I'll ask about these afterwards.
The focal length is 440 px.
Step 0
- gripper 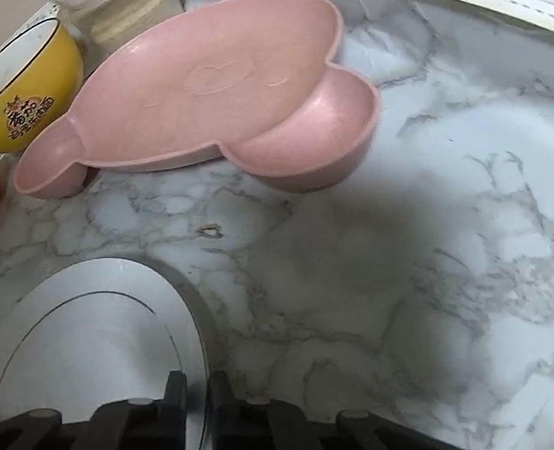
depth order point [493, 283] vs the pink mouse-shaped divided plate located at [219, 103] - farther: the pink mouse-shaped divided plate located at [219, 103]
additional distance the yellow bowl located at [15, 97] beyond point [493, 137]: 0.078 m
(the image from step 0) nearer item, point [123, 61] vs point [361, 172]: point [361, 172]
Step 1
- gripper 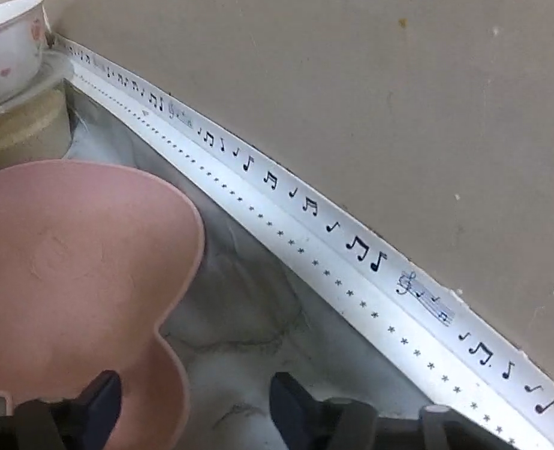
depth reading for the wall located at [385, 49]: 0.108 m
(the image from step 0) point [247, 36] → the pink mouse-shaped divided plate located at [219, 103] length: 0.055 m
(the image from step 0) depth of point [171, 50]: 0.307 m
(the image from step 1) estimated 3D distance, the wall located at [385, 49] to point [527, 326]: 0.083 m
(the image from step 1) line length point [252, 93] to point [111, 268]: 0.127 m
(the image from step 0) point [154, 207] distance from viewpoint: 0.241 m
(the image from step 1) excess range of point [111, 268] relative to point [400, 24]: 0.131 m
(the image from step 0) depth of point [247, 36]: 0.283 m
